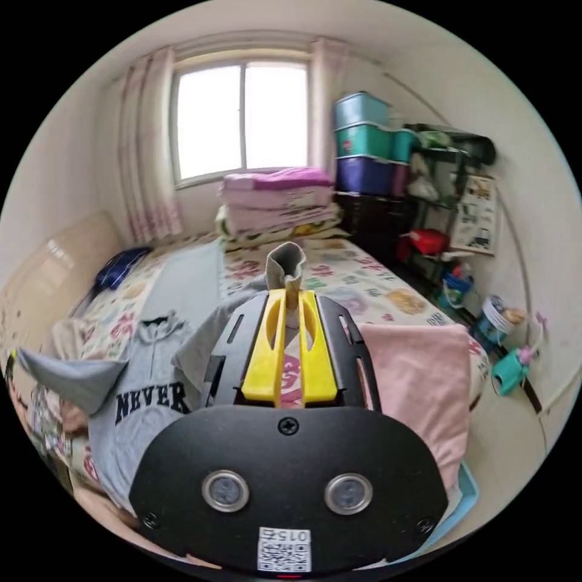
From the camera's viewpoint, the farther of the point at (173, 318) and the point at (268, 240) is the point at (268, 240).
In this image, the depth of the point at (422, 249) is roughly 1.40 m.
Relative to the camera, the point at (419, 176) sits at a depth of 1.17 m.
